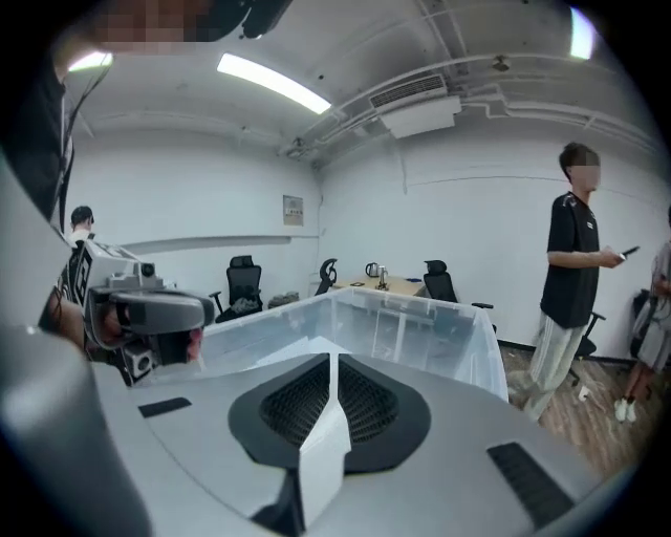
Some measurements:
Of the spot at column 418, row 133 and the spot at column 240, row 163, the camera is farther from the spot at column 240, row 163.
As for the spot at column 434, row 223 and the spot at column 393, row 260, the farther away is the spot at column 393, row 260.
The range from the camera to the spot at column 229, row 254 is 2.12 m.
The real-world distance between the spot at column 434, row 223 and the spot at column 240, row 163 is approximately 3.00 m.
